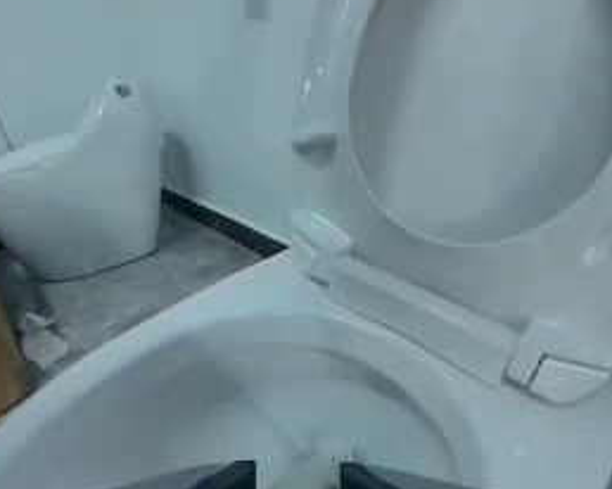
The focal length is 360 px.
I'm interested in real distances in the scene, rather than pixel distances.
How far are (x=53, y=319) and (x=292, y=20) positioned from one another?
3.487 ft

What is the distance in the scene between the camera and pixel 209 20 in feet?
3.277

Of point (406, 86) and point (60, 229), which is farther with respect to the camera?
point (60, 229)

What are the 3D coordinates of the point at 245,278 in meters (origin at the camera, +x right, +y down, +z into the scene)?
(-0.066, 0.037, 0.386)

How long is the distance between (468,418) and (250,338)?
0.206 metres

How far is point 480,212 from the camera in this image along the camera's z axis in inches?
11.76

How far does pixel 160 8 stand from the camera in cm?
115.4

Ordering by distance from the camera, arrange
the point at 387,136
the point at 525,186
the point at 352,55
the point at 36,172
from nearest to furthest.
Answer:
1. the point at 525,186
2. the point at 352,55
3. the point at 387,136
4. the point at 36,172

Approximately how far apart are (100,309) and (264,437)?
0.860m

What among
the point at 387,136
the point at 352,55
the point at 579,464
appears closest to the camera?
the point at 579,464

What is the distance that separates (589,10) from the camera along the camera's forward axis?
0.685 ft

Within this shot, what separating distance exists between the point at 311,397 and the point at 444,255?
0.230 m

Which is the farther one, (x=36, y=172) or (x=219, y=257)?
(x=219, y=257)

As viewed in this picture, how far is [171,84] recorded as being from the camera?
128.0 cm

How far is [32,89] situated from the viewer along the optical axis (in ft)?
4.338

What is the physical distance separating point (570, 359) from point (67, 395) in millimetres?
372

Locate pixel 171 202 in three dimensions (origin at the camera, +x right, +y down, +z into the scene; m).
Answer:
(-0.634, -0.205, 1.652)

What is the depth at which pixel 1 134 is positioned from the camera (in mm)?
1291

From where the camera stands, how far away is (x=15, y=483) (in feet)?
0.576

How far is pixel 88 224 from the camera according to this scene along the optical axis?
1084mm

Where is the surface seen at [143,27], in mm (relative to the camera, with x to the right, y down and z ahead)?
(-639, -883, 1280)

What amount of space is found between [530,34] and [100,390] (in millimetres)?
452

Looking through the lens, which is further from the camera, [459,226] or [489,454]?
[459,226]
